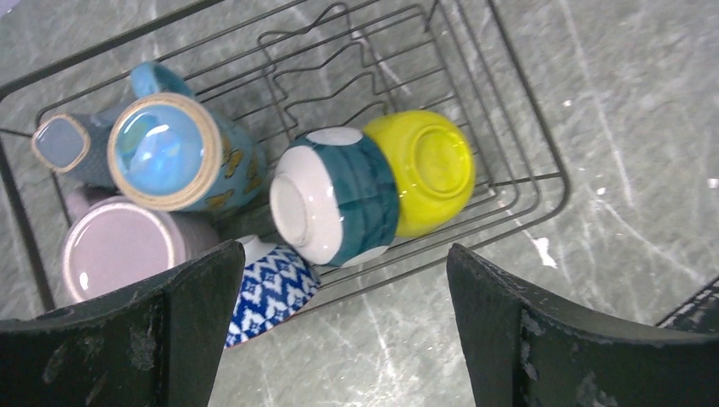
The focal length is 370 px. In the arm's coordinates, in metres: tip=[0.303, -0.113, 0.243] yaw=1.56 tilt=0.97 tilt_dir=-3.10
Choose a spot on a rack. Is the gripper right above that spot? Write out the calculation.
Rack: at (365, 59)
Where the gripper would land: (362, 242)
Error right in the picture ~ -0.006 m
Error up in the picture ~ 0.190 m
Picture right, in the arm's axes = (cos(yaw), sin(yaw)) = (cos(1.56), sin(1.56)) = (0.011, 1.000)
Picture up, in the arm's axes = (-sin(yaw), cos(yaw)) = (-1.000, 0.011)
Move = error right * picture right + error up * picture up = -0.006 * (0.011, 1.000) + 0.190 * (-1.000, 0.011) = (-0.190, -0.004) m
New position = tip + move = (0.303, -0.113) + (-0.190, -0.004) = (0.113, -0.117) m
Length of the move = sqrt((-0.190)**2 + (-0.004)**2) = 0.190 m
Lined up (within 0.02 m)? 0.190 >= 0.02, so no
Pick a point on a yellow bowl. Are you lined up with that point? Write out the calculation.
Yellow bowl: at (423, 143)
Where the gripper would land: (362, 242)
Error right in the picture ~ 0.045 m
Error up in the picture ~ 0.076 m
Picture right, in the arm's axes = (cos(yaw), sin(yaw)) = (cos(1.56), sin(1.56)) = (0.011, 1.000)
Picture up, in the arm's axes = (-sin(yaw), cos(yaw)) = (-1.000, 0.011)
Move = error right * picture right + error up * picture up = 0.045 * (0.011, 1.000) + 0.076 * (-1.000, 0.011) = (-0.076, 0.046) m
New position = tip + move = (0.303, -0.113) + (-0.076, 0.046) = (0.227, -0.067) m
Length of the move = sqrt((-0.076)**2 + 0.046**2) = 0.089 m
Lined up (within 0.02 m)? 0.089 >= 0.02, so no
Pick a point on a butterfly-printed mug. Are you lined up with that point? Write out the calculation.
Butterfly-printed mug: at (186, 158)
Where the gripper would land: (362, 242)
Error right in the picture ~ -0.123 m
Error up in the picture ~ 0.057 m
Picture right, in the arm's axes = (cos(yaw), sin(yaw)) = (cos(1.56), sin(1.56)) = (0.011, 1.000)
Picture up, in the arm's axes = (-sin(yaw), cos(yaw)) = (-1.000, 0.011)
Move = error right * picture right + error up * picture up = -0.123 * (0.011, 1.000) + 0.057 * (-1.000, 0.011) = (-0.058, -0.122) m
New position = tip + move = (0.303, -0.113) + (-0.058, -0.122) = (0.245, -0.235) m
Length of the move = sqrt((-0.058)**2 + (-0.122)**2) = 0.135 m
Lined up (within 0.02 m)? 0.135 >= 0.02, so no
